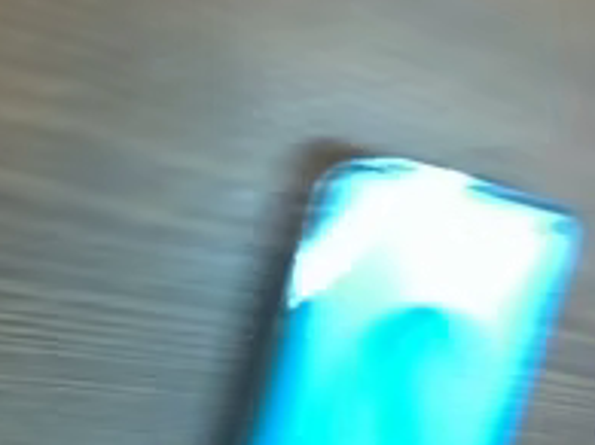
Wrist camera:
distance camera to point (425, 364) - 21.1 centimetres.
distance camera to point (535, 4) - 21.4 centimetres.
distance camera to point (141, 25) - 15.7 centimetres.
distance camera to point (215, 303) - 18.3 centimetres.
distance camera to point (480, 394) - 22.5 centimetres.
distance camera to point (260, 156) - 18.0 centimetres.
